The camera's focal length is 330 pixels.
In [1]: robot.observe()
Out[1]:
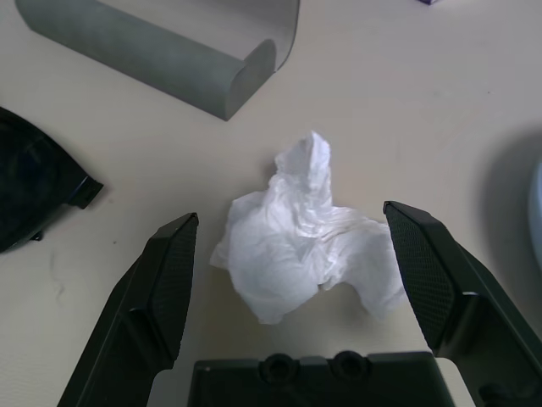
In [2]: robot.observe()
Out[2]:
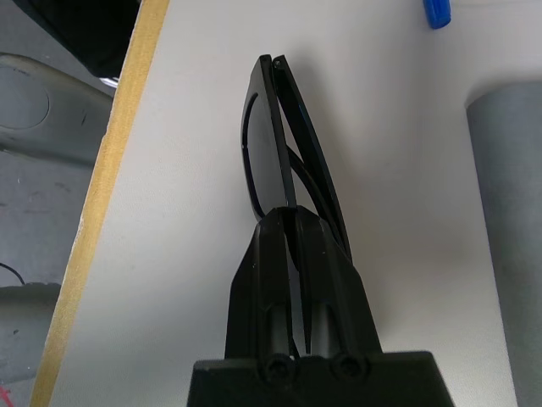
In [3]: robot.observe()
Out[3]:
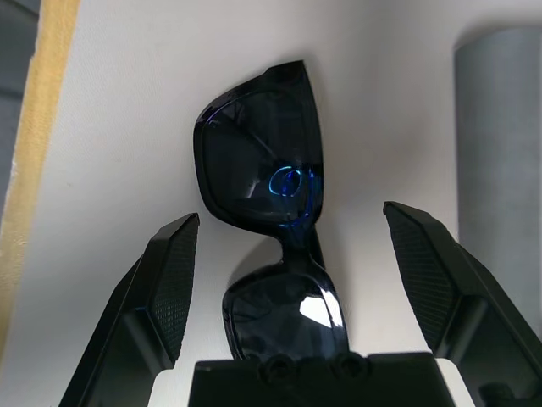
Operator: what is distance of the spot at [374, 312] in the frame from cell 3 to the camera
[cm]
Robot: 16.7
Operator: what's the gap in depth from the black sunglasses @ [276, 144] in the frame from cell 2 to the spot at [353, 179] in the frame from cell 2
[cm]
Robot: 5.0
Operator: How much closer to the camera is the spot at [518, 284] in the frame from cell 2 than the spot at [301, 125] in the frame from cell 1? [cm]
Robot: 5.0
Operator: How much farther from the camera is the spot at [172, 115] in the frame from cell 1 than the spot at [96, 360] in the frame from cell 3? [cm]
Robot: 11.9
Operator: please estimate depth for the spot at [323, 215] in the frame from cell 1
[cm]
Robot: 13.6
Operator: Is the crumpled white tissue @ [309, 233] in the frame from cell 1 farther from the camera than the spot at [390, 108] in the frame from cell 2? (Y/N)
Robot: N
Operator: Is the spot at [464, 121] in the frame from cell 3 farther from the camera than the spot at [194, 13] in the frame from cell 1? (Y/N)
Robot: N
